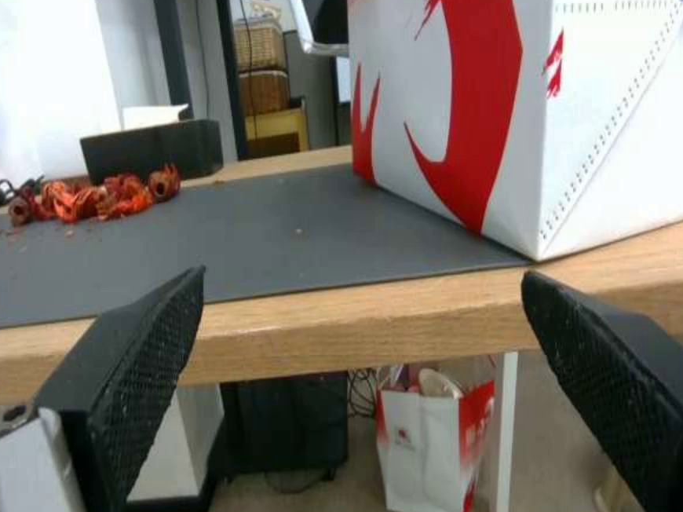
Looking at this photo, what's the depth of point [175, 367] (centimetres)? Just the number. -> 9.8
Looking at this photo, what's the depth of point [407, 45] (centimetres)? Just the number. -> 28.4
Looking at this photo, what's the depth of point [515, 184] (centimetres)? Just the number. -> 21.4
Looking at this photo, what's the depth of point [23, 20] (centimetres)? Just the number. -> 78.3
Looking at this photo, what's the depth of point [288, 136] (centimetres)? Just the number. -> 237.9
Looking at this photo, what's the depth of point [356, 19] (centimetres)? Just the number. -> 37.8
Camera distance of point [481, 407] (centimetres)? Just the number. -> 93.5
